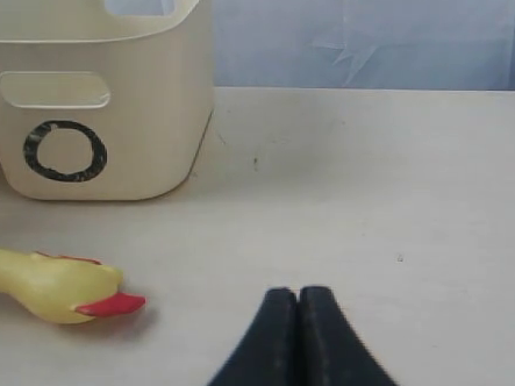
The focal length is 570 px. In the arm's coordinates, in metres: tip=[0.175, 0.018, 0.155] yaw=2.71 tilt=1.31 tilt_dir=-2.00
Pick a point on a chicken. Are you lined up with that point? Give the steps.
Chicken: pixel (65, 290)
Where the gripper would land if it went straight down: below the image
Gap right in the image: about -0.137 m
Gap up in the image: about 0.166 m
Image right, in the arm's axes = (cos(yaw), sin(yaw)) = (cos(2.71), sin(2.71)) = (-0.908, 0.418)
Image up, in the arm's axes = (-sin(yaw), cos(yaw)) = (-0.418, -0.908)
Move = gap right * image right + gap up * image up = -0.137 * (-0.908, 0.418) + 0.166 * (-0.418, -0.908) = (0.055, -0.208) m
Goal = tip + move = (0.175, 0.018) + (0.055, -0.208) = (0.230, -0.190) m
Length of the move = sqrt(0.055^2 + (-0.208)^2) = 0.215 m
Lined up (within 0.02 m)? 0.215 >= 0.02, so no
